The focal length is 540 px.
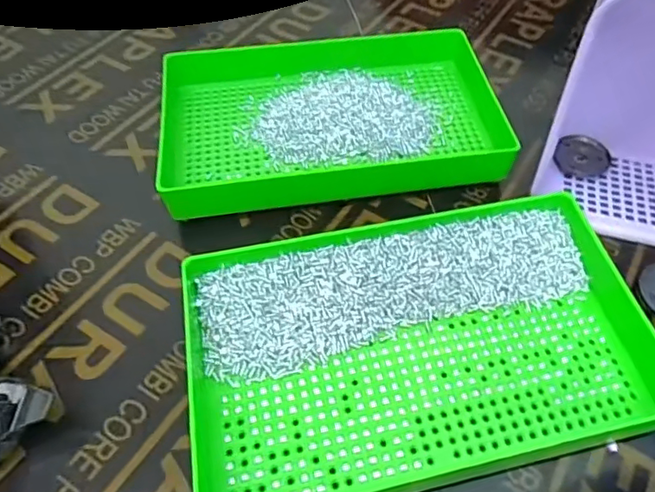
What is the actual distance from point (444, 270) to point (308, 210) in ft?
0.372

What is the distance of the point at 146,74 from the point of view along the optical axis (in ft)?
1.590

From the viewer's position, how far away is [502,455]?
0.272 metres

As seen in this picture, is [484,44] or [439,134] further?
[484,44]

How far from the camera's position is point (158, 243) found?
375 millimetres

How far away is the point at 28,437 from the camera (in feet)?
0.976

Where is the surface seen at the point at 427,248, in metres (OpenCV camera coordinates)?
(0.062, 0.001, 0.328)

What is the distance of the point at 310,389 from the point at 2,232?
243 mm

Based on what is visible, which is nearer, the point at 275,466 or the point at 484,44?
the point at 275,466

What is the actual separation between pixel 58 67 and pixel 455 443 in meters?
0.449

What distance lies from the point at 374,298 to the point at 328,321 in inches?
1.18

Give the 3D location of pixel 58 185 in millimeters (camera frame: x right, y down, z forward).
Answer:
(-193, -43, 408)

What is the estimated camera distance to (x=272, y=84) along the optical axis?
0.453 metres

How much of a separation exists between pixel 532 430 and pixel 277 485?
0.134 m

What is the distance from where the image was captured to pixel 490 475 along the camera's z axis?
27.6 centimetres

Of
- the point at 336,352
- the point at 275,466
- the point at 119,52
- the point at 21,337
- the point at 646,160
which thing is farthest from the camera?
the point at 119,52

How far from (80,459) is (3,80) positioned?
1.133 ft

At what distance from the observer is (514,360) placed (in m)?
0.301

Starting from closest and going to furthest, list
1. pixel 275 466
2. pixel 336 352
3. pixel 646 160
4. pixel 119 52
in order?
pixel 275 466 → pixel 336 352 → pixel 646 160 → pixel 119 52

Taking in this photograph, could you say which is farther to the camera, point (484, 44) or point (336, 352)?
point (484, 44)

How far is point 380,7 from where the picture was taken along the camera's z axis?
1.773 ft

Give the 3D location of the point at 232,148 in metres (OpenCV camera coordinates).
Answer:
(-0.070, -0.072, 0.410)

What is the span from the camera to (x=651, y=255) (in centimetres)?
35.3
